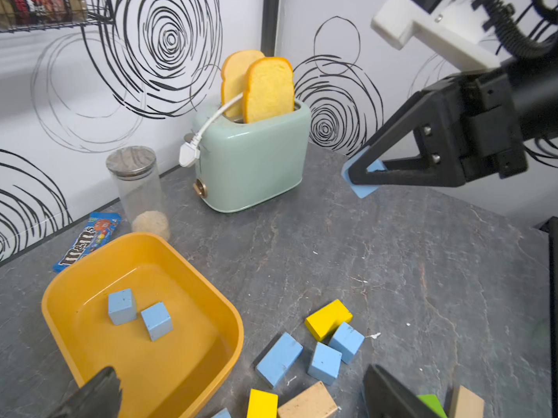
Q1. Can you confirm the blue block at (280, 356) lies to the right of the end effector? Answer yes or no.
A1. Yes.

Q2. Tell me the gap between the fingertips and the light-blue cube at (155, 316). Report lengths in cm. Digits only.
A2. 27.8

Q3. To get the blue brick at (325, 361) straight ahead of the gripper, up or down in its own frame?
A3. down

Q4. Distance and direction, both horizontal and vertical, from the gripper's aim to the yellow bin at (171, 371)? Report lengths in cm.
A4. left by 8.6, down by 21.3

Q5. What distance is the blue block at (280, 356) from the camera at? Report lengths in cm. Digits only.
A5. 32.8

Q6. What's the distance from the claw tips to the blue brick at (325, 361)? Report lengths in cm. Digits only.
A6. 25.9

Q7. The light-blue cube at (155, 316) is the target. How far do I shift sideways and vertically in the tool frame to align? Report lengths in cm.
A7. left by 11.1, down by 16.8

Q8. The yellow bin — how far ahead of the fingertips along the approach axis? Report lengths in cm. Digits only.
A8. 15.0

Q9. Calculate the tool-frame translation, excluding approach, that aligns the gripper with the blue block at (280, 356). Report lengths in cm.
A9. right by 5.0, down by 20.0

